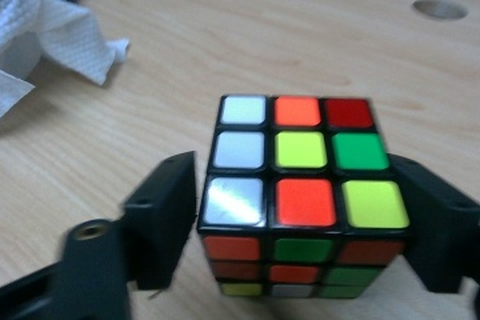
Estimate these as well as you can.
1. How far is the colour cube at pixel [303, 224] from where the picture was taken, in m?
0.064
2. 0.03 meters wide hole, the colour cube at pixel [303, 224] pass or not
no
